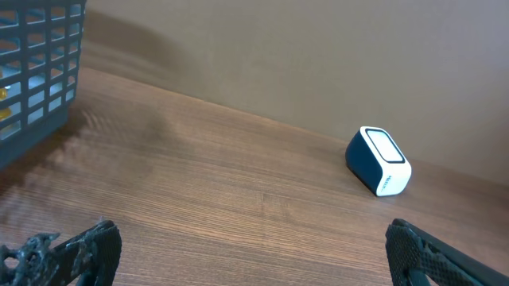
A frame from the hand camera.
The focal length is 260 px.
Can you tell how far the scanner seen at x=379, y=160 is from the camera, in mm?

The scanner seen at x=379, y=160 sits about 471 mm away.

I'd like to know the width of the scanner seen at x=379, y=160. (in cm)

Best guess: 13.8 cm.

